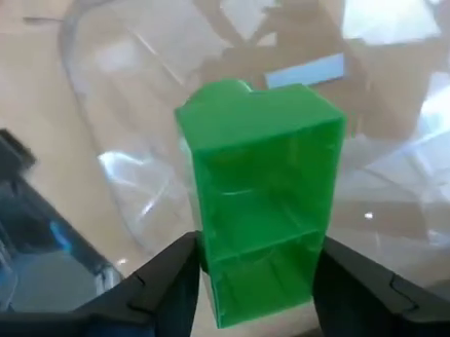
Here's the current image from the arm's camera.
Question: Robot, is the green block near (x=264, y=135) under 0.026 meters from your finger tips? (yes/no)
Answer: no

